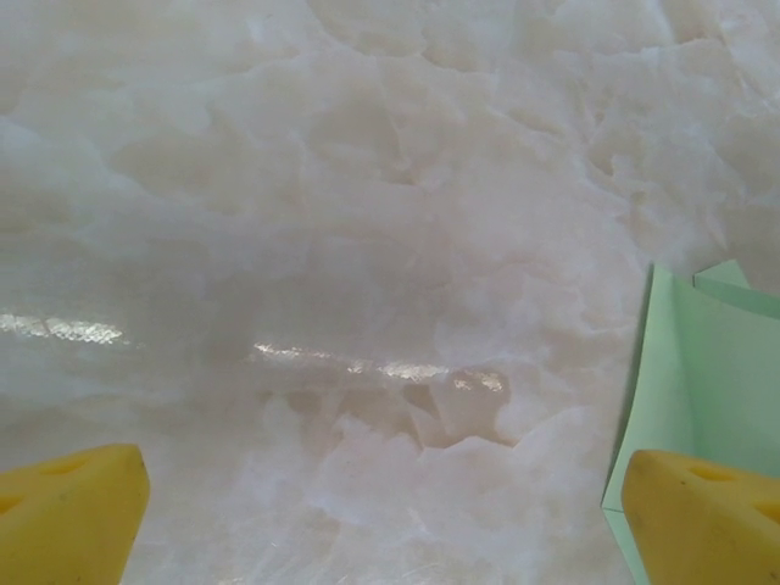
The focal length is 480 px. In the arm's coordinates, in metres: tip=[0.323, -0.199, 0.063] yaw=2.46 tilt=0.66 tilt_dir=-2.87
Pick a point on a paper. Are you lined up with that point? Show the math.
Paper: pixel (705, 402)
Where the gripper would land, going straight down: (314, 424)
Error right in the image ≈ 0.156 m
Error up in the image ≈ -0.001 m
Image right, in the arm's axes = (cos(yaw), sin(yaw)) = (cos(2.46), sin(2.46)) = (-0.777, 0.630)
Image up, in the arm's axes = (-sin(yaw), cos(yaw)) = (-0.630, -0.777)
Move = error right × image right + error up × image up = 0.156 × (-0.777, 0.630) + (-0.001) × (-0.630, -0.777) = (-0.121, 0.099) m
Goal = tip + move = (0.323, -0.199) + (-0.121, 0.099) = (0.202, -0.100) m
Distance to move = √((-0.121)² + 0.099²) = 0.156 m
Lined up (within 0.02 m)? 0.156 ≥ 0.02, so no
